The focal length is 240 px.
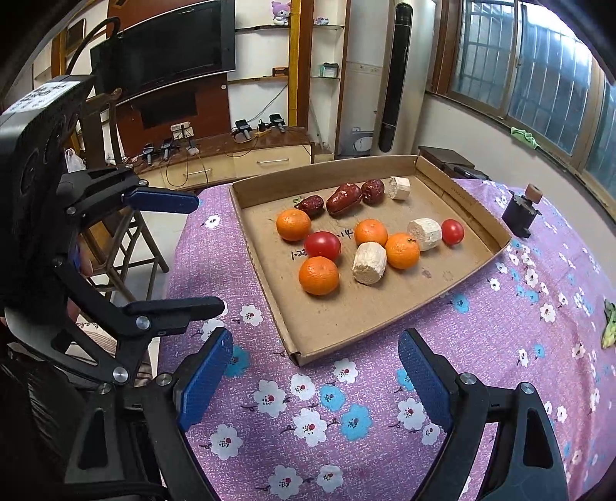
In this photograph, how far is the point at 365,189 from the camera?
0.904 feet

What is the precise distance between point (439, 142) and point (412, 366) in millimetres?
2037

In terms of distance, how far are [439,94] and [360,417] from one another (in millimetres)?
2128

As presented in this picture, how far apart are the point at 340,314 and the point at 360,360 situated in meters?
0.04

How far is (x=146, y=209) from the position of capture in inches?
5.49

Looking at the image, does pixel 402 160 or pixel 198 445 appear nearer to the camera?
pixel 198 445

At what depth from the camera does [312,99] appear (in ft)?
5.40

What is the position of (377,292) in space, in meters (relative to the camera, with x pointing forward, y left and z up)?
(0.208, -0.057, -0.025)

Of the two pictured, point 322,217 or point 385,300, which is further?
point 322,217

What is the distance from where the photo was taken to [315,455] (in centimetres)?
12.1

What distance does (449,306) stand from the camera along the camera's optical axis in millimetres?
206

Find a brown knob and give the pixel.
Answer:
[533, 192]

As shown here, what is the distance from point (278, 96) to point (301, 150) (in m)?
0.59

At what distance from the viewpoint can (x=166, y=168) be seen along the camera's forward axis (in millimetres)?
1375

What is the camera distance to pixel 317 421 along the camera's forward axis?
0.14 metres

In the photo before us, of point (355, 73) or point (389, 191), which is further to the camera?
point (355, 73)

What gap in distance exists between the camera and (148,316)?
0.09 meters

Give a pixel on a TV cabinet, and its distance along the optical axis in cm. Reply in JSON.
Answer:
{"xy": [216, 158], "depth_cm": 146.4}

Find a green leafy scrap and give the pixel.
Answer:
[609,326]

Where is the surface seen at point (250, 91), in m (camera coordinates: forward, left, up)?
(1.496, 0.519, 1.414)

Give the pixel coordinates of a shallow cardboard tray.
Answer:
(269, 278)
